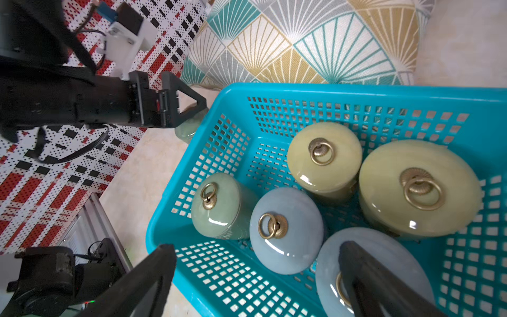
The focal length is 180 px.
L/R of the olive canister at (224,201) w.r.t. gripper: left
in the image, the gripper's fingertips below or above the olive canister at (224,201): below
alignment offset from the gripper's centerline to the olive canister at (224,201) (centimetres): 3.9 to the left and 6.0 down
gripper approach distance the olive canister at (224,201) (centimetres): 11.4
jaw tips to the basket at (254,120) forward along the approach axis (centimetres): 26.2
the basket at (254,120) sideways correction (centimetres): 0.2 to the left
